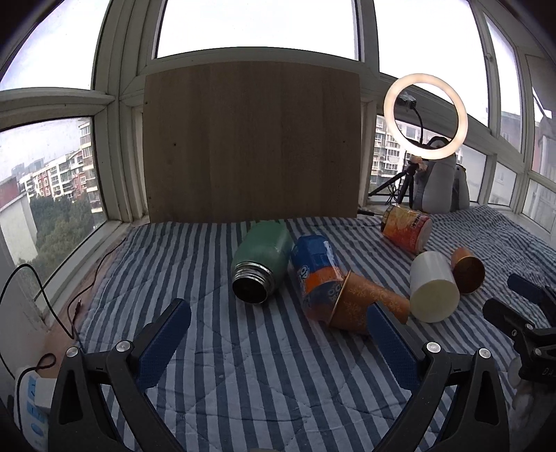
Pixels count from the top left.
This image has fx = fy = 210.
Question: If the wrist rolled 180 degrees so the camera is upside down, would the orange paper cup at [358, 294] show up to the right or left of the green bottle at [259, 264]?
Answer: left

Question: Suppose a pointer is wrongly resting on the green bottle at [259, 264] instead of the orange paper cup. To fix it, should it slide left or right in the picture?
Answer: right

